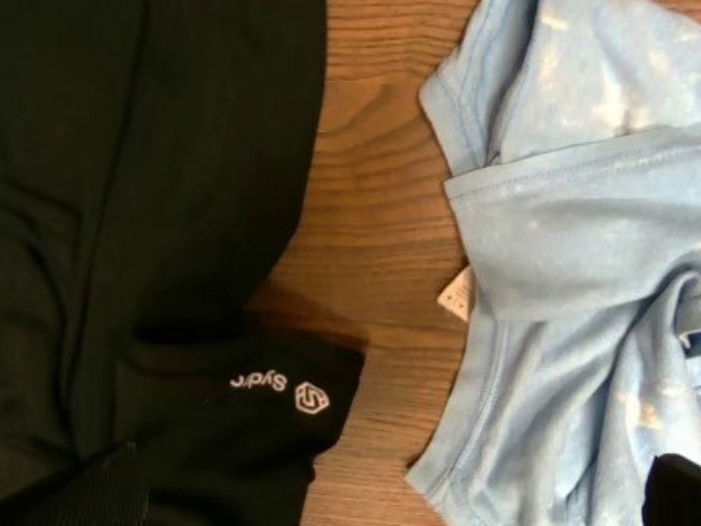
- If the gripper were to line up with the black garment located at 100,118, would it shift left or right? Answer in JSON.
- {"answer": "left"}
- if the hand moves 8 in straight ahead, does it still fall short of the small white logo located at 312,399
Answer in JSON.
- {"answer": false}
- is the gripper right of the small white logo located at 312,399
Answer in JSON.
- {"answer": true}
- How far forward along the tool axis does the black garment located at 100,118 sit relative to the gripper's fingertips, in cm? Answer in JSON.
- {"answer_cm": 19.9}
